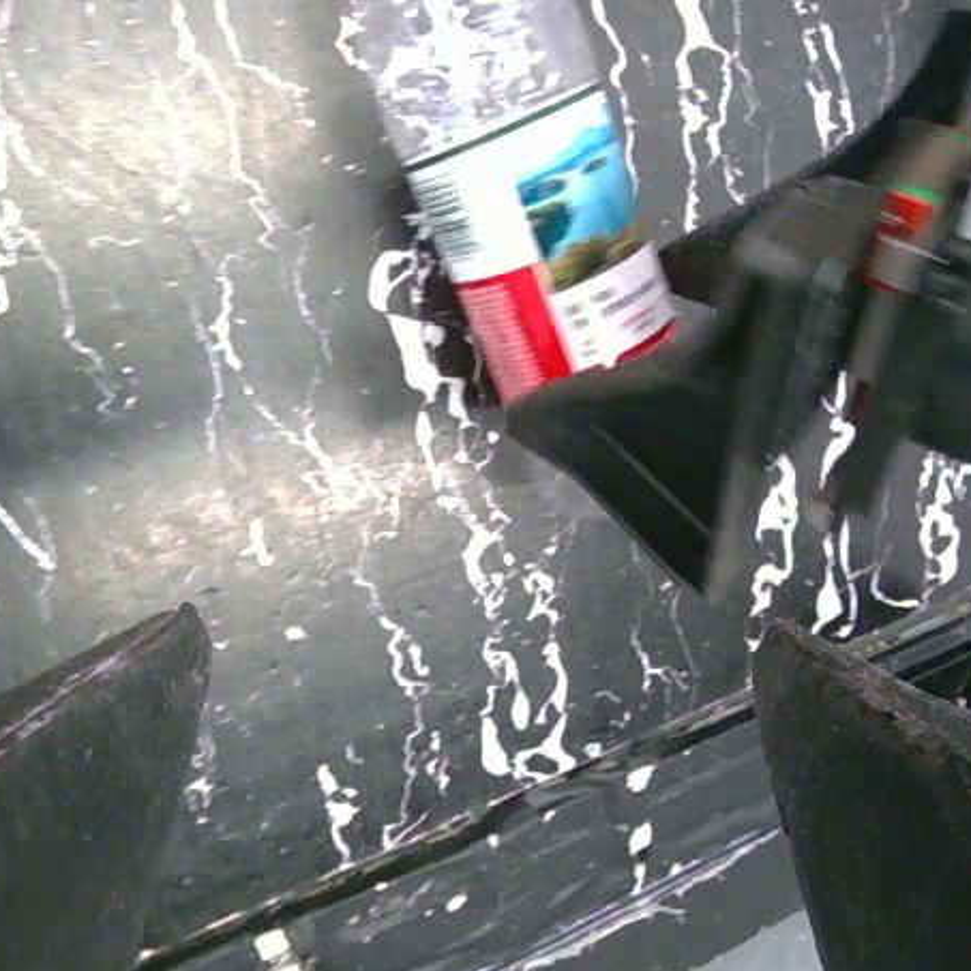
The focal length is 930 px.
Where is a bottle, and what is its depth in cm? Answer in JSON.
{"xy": [481, 65], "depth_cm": 30.0}
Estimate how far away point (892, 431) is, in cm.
20.3
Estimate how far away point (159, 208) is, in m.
0.272
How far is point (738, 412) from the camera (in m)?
0.192
